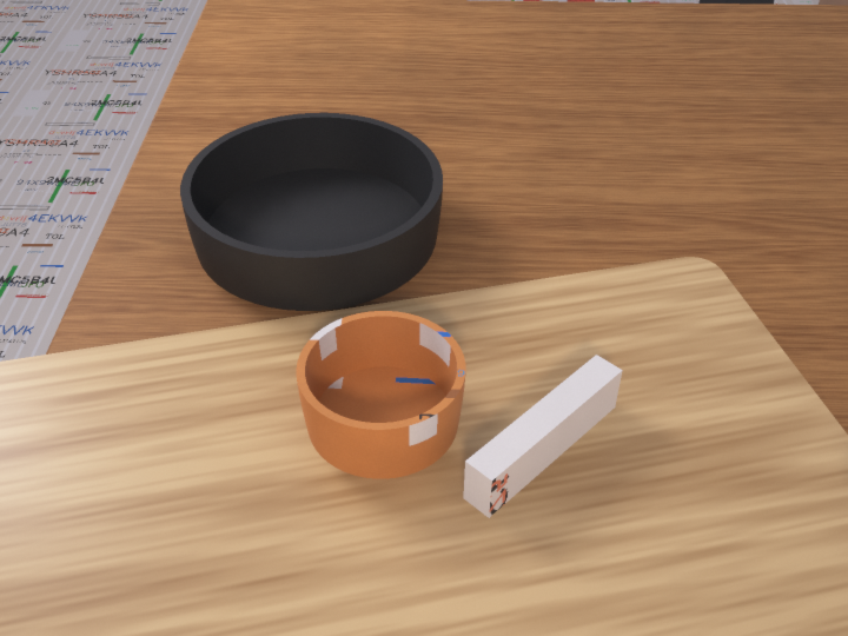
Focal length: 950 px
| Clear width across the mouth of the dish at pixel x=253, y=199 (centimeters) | 9.9 centimetres |
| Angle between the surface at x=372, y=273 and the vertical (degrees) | 4 deg |
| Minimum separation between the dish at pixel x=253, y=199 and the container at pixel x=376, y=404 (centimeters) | 3.2 centimetres |
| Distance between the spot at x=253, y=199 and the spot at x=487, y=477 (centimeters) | 19.5 centimetres |
